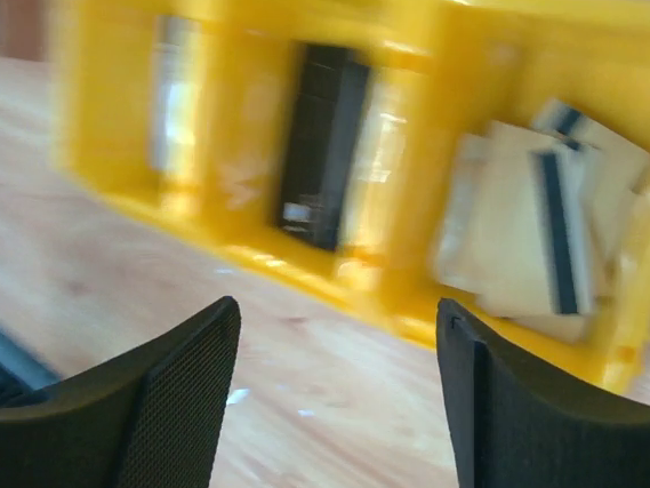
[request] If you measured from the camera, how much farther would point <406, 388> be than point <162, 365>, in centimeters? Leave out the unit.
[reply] 22.6
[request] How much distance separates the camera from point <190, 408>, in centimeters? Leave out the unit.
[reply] 10.7
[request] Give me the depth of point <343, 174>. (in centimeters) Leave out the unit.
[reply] 29.8
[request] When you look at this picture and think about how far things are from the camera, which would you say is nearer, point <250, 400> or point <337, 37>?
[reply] point <337, 37>
